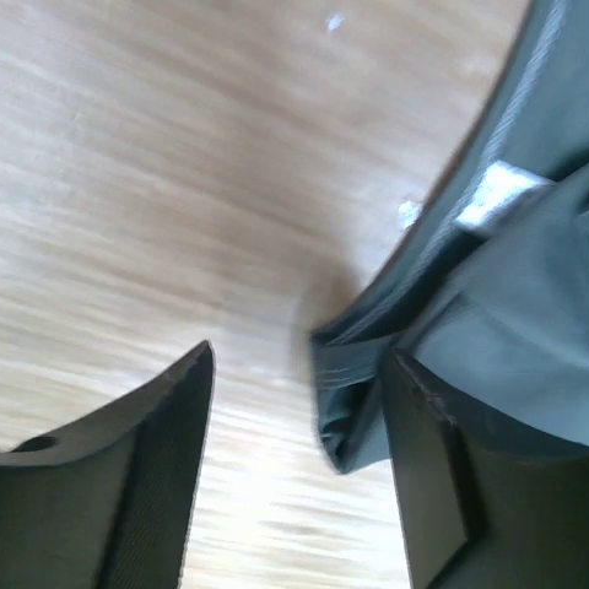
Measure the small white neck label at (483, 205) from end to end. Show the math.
Real size ≈ 2.7 cm
Opposite edges: (460, 226), (527, 170)
Size in pixels = √((527 - 460)² + (226 - 170)²) = 87 px
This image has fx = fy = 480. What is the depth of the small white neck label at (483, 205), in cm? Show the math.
Depth = focal length · real size / size in pixels = 480 · 2.7 / 87 = 14.9 cm
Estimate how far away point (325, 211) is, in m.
0.150
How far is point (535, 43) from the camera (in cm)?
13.7
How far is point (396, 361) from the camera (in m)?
0.127
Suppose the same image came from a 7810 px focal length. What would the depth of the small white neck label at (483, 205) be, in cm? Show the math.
Depth = focal length · real size / size in pixels = 7810 · 2.7 / 87 = 242.4 cm
